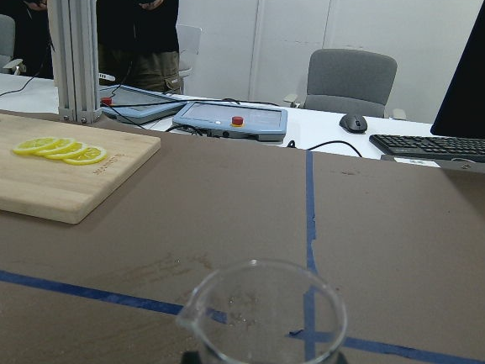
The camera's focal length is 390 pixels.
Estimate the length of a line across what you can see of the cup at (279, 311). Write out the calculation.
True span ≈ 12.7 cm
Opposite edges: (180, 311), (345, 311)
Apparent span = 345 − 180 = 165 px
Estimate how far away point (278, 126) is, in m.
1.004
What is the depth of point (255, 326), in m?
0.239
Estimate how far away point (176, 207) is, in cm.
44.5
